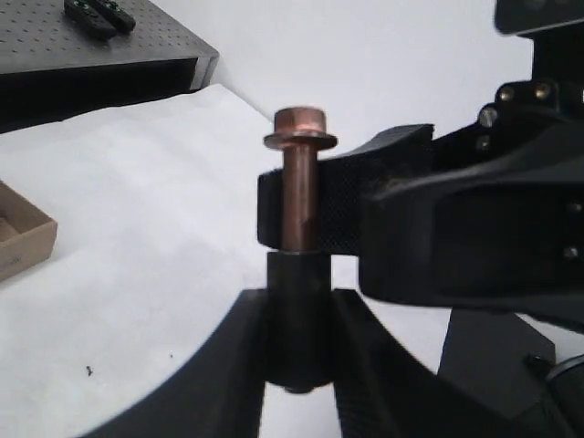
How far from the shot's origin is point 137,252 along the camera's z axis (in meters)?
0.497

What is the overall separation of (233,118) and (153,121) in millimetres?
169

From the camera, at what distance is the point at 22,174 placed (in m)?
0.507

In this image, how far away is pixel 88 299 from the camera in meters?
0.429

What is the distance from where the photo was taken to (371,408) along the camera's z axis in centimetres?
6.8

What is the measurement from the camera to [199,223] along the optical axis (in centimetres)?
57.7

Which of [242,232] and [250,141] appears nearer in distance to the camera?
[242,232]

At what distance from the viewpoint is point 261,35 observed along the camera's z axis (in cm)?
82.9

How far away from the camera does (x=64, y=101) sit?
0.640 meters

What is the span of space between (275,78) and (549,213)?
2.527ft

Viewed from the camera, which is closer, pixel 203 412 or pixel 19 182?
pixel 203 412

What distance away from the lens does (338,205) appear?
11.6 cm

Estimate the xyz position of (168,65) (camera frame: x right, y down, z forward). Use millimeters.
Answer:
(-212, -229, 774)

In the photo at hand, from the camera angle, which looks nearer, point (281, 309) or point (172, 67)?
point (281, 309)

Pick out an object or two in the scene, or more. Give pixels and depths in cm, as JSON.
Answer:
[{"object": "black sleeve", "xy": [297, 309], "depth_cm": 10.6}]

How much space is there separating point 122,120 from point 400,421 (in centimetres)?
67.9

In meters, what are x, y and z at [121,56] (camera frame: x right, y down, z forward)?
(-0.261, -0.219, 0.695)

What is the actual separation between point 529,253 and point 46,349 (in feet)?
1.273
